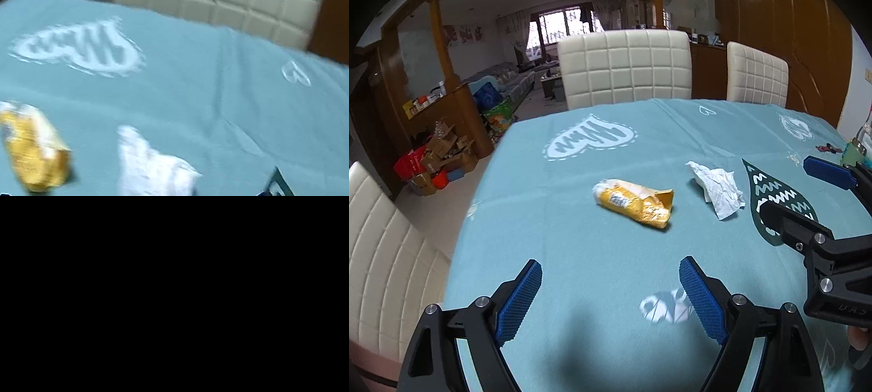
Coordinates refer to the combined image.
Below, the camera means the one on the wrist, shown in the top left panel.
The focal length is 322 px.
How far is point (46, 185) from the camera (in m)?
0.225
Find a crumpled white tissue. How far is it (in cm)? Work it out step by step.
Location: (154, 185)
Edge pixels: (118, 179), (196, 184)
Apparent size = sqrt((196 - 118)^2 + (184 - 179)^2) = 78 px
Physical size: about 5.2 cm
Distance from the camera = focal length * physical size / apparent size = 322 * 5.2 / 78 = 21.5 cm
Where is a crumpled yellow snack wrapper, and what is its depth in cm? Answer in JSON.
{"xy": [32, 152], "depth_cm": 23.0}
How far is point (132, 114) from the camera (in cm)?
30.3
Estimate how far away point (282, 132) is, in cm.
30.3
